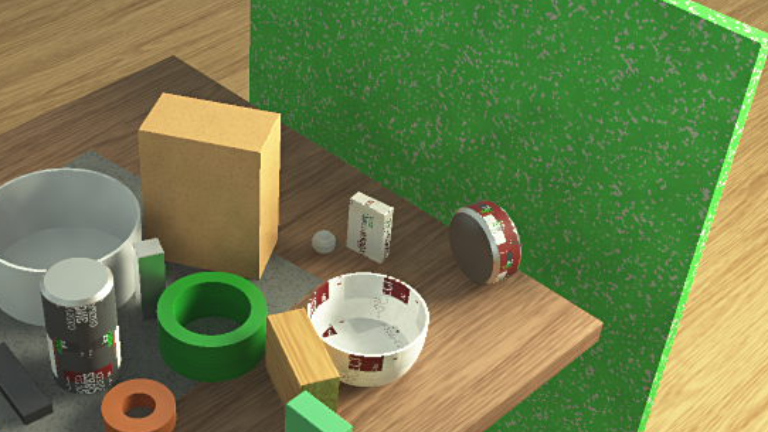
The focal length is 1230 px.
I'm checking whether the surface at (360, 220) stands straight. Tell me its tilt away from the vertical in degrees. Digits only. 0
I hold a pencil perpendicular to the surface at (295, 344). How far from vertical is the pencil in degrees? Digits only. 0
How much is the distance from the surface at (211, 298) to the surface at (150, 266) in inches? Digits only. 3
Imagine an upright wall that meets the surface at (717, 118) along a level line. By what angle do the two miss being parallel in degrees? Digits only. 0
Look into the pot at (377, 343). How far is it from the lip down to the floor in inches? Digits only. 2
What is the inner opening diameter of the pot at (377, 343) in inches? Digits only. 4
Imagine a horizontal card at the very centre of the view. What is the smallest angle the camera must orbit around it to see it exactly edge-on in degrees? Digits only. 39
